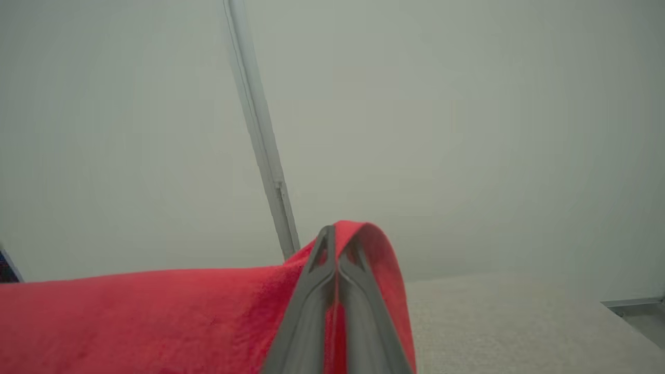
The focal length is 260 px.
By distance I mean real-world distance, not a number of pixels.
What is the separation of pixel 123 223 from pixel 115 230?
1.73 inches

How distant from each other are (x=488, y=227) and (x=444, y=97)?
32.6cm

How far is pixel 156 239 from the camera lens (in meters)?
0.739

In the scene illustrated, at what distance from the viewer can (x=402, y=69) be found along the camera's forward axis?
538 mm

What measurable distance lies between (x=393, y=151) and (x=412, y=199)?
0.127 meters

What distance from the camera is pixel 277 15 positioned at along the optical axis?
53.2 cm

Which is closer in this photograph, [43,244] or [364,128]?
[364,128]

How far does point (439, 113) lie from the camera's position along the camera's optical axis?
556 mm

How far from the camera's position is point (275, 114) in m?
0.596

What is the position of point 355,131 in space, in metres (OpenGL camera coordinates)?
(0.054, 0.177, -0.588)

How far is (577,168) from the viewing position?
0.553 m

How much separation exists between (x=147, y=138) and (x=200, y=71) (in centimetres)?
22.6

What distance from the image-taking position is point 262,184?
663 millimetres

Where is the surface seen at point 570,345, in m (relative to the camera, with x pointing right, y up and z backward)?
(0.265, -0.153, -0.271)

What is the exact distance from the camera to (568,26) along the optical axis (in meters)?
0.474

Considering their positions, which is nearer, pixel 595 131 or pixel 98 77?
pixel 595 131

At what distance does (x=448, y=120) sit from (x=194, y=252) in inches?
29.72

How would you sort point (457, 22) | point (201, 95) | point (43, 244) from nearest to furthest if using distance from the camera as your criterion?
1. point (457, 22)
2. point (201, 95)
3. point (43, 244)

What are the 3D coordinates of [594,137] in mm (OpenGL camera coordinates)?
(570, 153, -530)

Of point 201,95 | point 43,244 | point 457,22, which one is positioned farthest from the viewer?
point 43,244

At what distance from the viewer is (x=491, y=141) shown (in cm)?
56.0

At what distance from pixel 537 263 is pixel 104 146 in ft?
3.830
